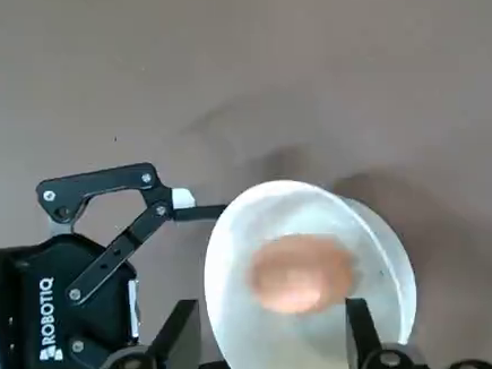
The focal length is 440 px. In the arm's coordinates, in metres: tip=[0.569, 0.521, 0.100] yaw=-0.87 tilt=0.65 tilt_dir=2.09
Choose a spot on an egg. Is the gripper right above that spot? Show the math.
Egg: pixel (298, 274)
Spot straight below the gripper: (380, 267)
Offset right in the picture ≈ -0.030 m
Offset up in the picture ≈ -0.001 m
Picture right, in the arm's axes = (cos(yaw), sin(yaw)) = (cos(-0.87), sin(-0.87)) = (0.645, -0.764)
Picture up, in the arm's axes = (-sin(yaw), cos(yaw)) = (0.764, 0.645)
Move = offset right · picture right + offset up · picture up = -0.030 · (0.645, -0.764) + (-0.001) · (0.764, 0.645) = (-0.020, 0.022) m
Target = tip + move = (0.569, 0.521) + (-0.020, 0.022) = (0.549, 0.543) m
Distance to move = √((-0.020)² + 0.022²) = 0.030 m
Lined up (within 0.02 m)? 0.030 ≥ 0.02, so no
